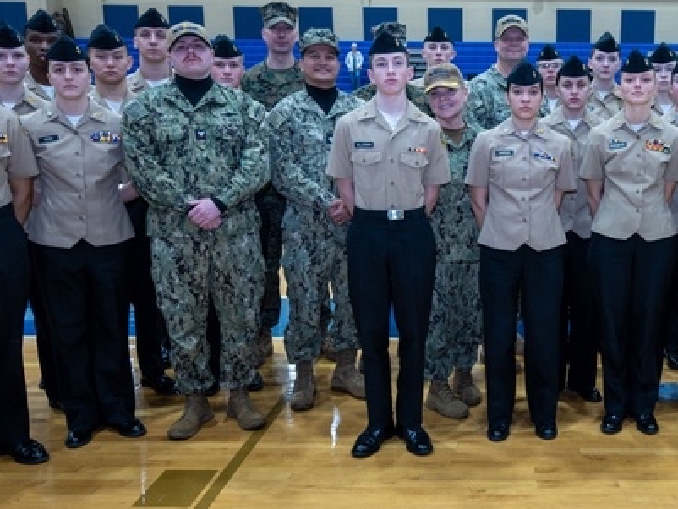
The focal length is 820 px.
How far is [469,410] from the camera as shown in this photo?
4.75m

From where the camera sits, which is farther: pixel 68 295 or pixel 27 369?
pixel 27 369

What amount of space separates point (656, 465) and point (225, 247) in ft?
8.12

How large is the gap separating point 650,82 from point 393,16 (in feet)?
63.2

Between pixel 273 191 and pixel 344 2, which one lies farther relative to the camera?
pixel 344 2

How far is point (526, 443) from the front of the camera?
4.25 metres

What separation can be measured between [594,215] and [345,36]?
750 inches

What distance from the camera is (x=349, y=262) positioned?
4.12m

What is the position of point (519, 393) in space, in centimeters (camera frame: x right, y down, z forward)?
(114, 86, 498)

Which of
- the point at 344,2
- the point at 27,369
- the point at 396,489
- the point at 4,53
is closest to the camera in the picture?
the point at 396,489

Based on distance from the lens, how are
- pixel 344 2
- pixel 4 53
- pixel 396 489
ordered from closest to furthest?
pixel 396 489 → pixel 4 53 → pixel 344 2

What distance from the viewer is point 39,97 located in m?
5.07

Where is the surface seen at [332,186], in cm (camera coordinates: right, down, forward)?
(-2, -40, 482)

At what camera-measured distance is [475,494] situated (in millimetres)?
3759

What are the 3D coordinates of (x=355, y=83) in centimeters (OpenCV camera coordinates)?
(47, -392, 1887)

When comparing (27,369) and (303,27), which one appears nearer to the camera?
(27,369)

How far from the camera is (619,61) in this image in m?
5.41

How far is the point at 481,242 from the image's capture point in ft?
13.9

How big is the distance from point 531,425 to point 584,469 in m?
0.57

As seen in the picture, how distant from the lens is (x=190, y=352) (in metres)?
4.50

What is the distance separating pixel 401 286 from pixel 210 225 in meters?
1.02

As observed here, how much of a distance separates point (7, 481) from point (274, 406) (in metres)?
1.48

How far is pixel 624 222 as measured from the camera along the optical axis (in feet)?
13.5
